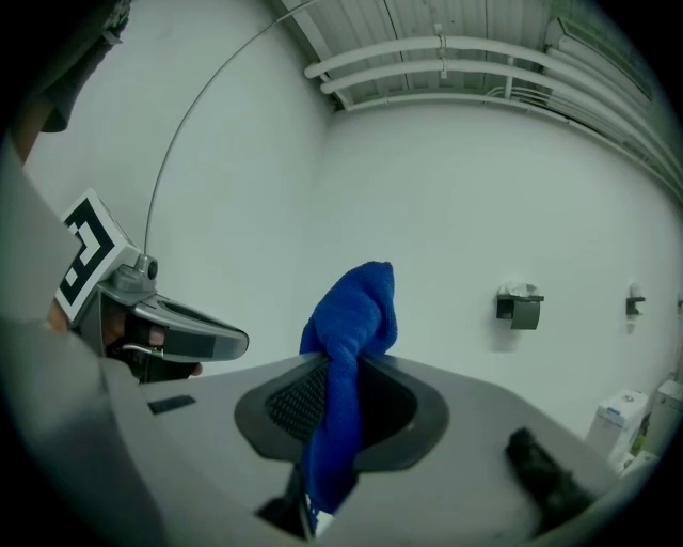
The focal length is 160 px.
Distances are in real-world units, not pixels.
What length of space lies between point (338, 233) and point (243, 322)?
0.658 meters

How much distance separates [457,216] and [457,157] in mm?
404

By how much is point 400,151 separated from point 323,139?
70.8 centimetres

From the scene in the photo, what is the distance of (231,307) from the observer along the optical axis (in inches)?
24.13

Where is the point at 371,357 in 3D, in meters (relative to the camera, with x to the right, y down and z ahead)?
(0.018, 0.052, 0.092)

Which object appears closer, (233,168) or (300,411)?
(300,411)

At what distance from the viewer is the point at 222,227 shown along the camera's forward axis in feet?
1.878

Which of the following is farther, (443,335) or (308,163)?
(308,163)

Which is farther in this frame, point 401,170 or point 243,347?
point 401,170

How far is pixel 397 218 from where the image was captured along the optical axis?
76.3cm

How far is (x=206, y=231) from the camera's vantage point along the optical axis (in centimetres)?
51.5

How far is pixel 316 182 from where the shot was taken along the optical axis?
1.017 meters

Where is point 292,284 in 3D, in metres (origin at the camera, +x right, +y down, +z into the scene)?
(-0.297, 0.073, 0.924)

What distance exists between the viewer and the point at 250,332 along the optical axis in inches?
27.12

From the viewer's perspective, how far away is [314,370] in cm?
7.7

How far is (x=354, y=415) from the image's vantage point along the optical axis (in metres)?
0.081

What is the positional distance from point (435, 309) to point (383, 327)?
2.109 feet

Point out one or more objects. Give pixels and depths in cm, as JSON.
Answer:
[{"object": "blue cloth", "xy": [348, 352], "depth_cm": 9.4}]
